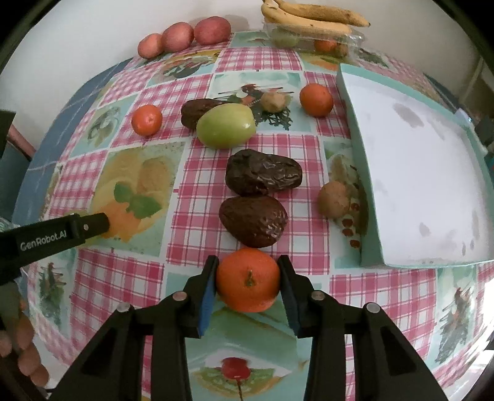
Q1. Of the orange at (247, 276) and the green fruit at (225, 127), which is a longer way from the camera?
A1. green fruit

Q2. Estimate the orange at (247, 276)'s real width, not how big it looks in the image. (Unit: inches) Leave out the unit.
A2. 1.4

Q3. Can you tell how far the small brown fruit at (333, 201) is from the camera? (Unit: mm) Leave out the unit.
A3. 117

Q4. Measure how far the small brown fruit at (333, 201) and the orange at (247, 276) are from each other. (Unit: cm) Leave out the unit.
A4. 7.4

